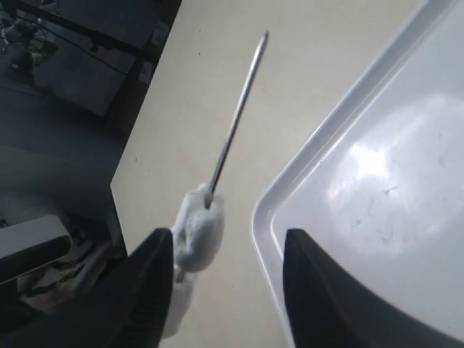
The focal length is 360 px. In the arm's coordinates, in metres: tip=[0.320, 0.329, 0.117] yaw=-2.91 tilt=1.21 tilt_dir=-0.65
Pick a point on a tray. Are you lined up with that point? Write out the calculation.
Tray: at (373, 185)
Where the gripper would land if lowered straight down: (450, 283)
Gap right in the picture ≈ -0.036 m
Gap up in the picture ≈ 0.066 m
Picture right, in the arm's axes = (cos(yaw), sin(yaw)) = (cos(-2.91), sin(-2.91)) = (-0.973, -0.230)
Picture up, in the arm's axes = (-sin(yaw), cos(yaw)) = (0.230, -0.973)
Move = gap right × picture right + gap up × picture up = -0.036 × (-0.973, -0.230) + 0.066 × (0.230, -0.973) = (0.050, -0.056) m
Target = tip + move = (0.320, 0.329) + (0.050, -0.056) = (0.370, 0.273) m
Distance to move = √(0.050² + (-0.056)²) = 0.075 m
Lined up (within 0.02 m)? 0.075 ≥ 0.02, so no
